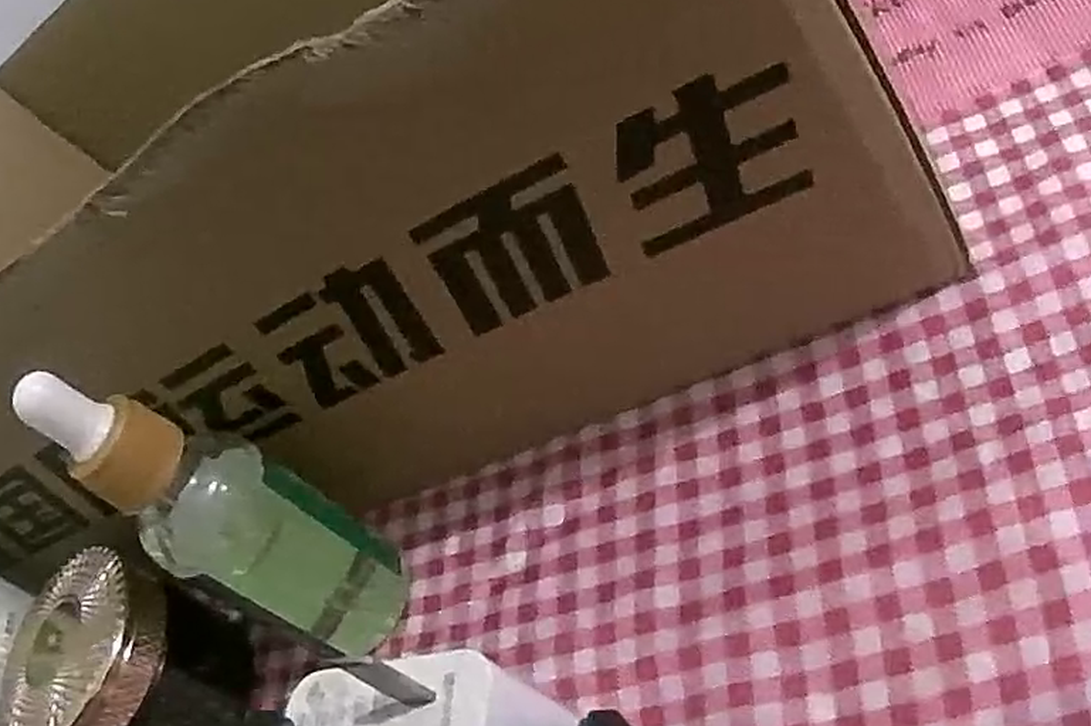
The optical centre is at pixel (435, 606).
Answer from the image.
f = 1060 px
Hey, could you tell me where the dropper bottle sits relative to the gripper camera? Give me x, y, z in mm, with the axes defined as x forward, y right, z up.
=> [214, -41, -5]
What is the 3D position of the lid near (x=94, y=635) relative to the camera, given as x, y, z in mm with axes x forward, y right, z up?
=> [244, -80, -34]
